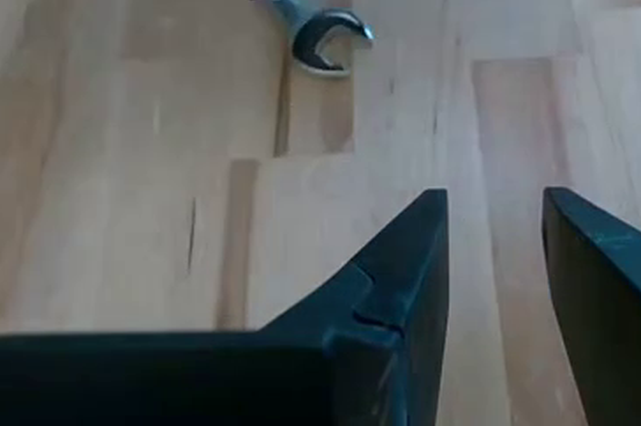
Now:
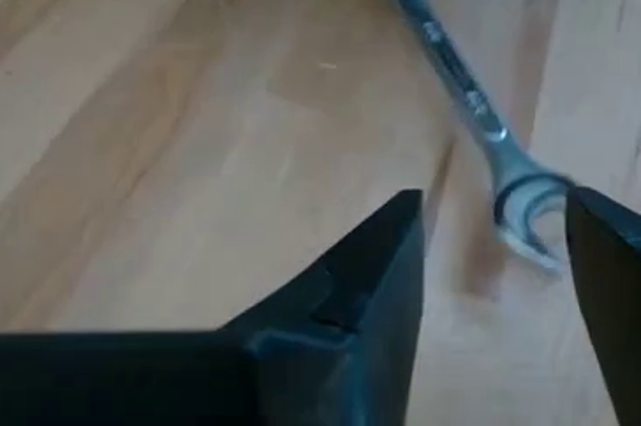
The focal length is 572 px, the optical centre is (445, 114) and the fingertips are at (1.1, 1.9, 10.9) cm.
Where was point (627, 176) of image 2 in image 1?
[440, 21]
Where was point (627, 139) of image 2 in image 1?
out of view
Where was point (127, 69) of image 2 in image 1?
out of view
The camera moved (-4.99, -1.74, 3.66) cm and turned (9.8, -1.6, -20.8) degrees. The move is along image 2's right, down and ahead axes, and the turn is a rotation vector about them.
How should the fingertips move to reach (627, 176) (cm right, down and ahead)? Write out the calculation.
Match in image 1: (440, 21)
Lens distortion: small
With the camera's turn undone = (440, 21) rotated by (-9.8, 1.6, 20.8) degrees = (471, 125)
Disparity in x = 471 - 627 = -156 px
Pixels from centre = 471 - 445 = 26 px
Depth = (focal length * move right - pixels from centre * move ahead) / disparity = (572 * (-4.99) - 26 * 3.66) / (-156) = (-2854.28 - 95.16) / (-156) = -2949.44 / (-156) = 18.9 cm
Right of the camera = (x - centre x) * depth / focal length = (627 - 445) * 18.9 / 572 = 6.0 cm
Down from the camera = (y - centre y) * depth / focal length = (176 - 114) * 18.9 / 572 = 2.0 cm
Offset = (right, down, depth) - fingertips = (6.0, 2.0, 18.9) - (1.1, 1.9, 10.9) = (4.9, 0.1, 8.0) cm
If I closed now, would that point be between the fingertips? no
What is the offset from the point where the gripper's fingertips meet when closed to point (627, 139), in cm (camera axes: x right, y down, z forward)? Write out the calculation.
Match in image 1: out of view, so can't triangulate
Depth: about 19.8 cm
Right of the camera = (x - centre x) * depth / focal length = (627 - 445) * 19.8 / 572 = 6.3 cm
Down from the camera = (y - centre y) * depth / focal length = (139 - 114) * 19.8 / 572 = 0.9 cm
Offset = (right, down, depth) - fingertips = (6.3, 0.9, 19.8) - (1.1, 1.9, 10.9) = (5.2, -1.0, 8.9) cm
If I closed now, would that point be between the fingertips? no
